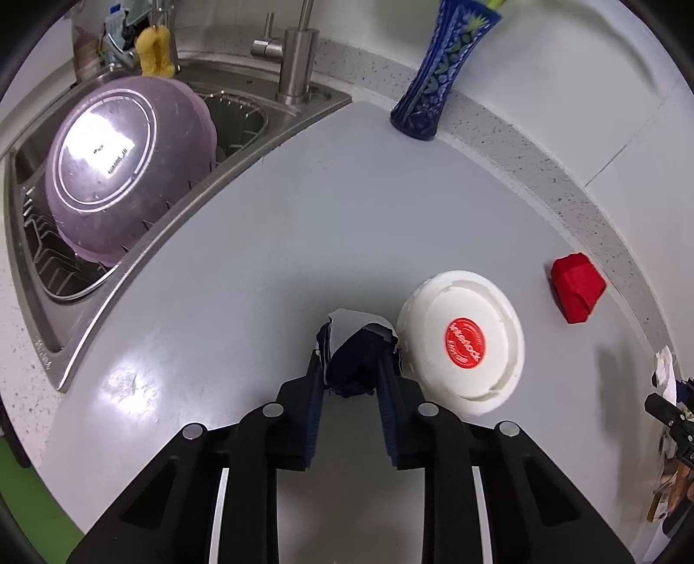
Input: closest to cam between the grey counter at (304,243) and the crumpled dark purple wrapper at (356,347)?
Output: the crumpled dark purple wrapper
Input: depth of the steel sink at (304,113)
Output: 225 mm
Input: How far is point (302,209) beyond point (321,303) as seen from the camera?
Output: 24 mm
